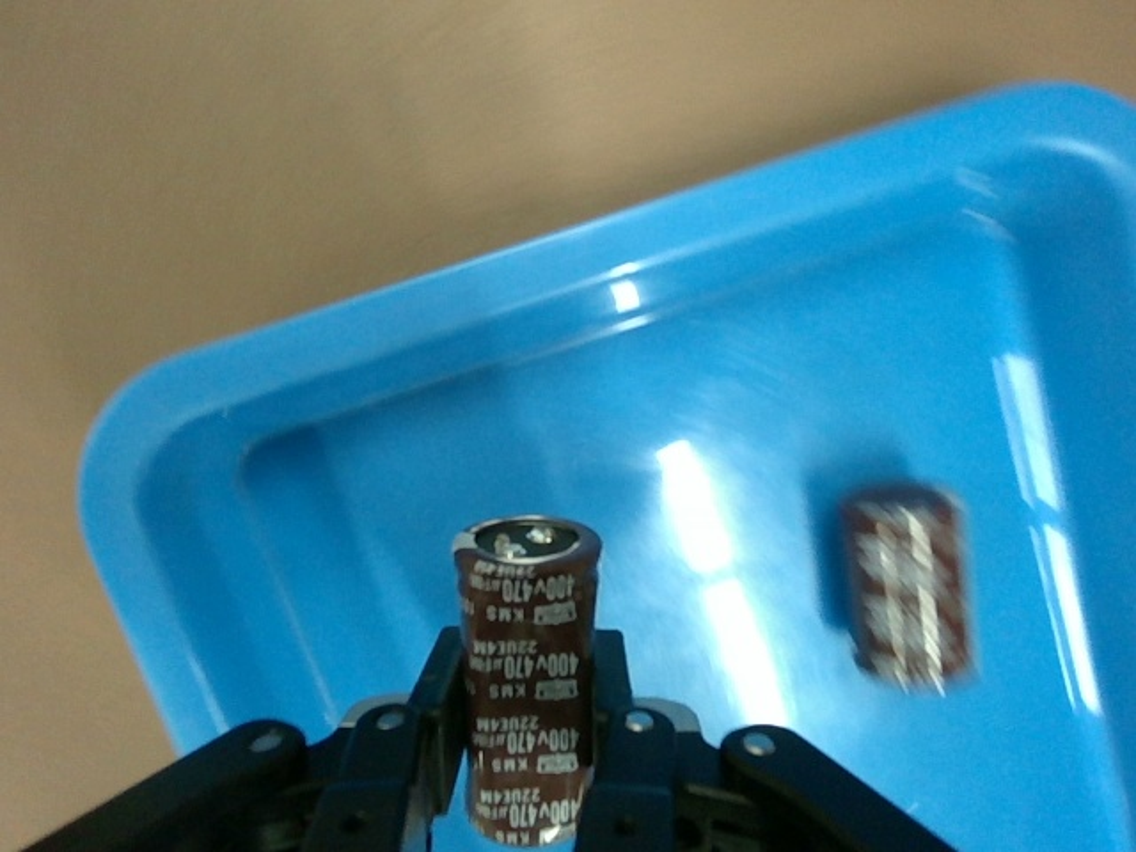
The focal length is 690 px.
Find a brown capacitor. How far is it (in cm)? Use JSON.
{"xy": [528, 666], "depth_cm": 12.7}
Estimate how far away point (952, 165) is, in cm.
15.4
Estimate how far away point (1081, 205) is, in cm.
16.3
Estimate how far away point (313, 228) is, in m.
0.18
